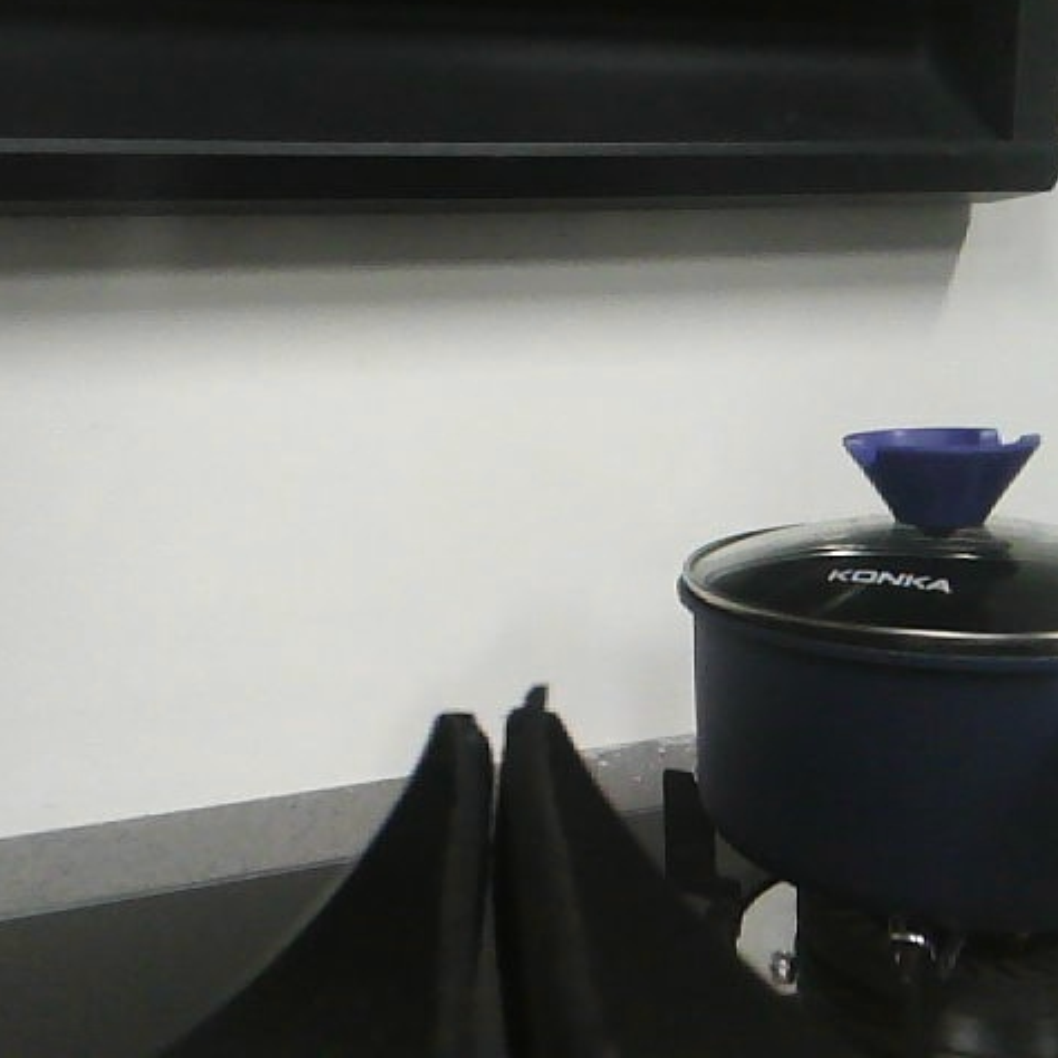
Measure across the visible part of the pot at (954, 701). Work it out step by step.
Actual size ≈ 16.1 cm
Opposite edges: (945, 429), (945, 925)
Size in pixels = 925 - 429 = 496 px
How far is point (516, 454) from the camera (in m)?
0.60
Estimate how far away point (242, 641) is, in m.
0.57
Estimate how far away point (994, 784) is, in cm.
29.9
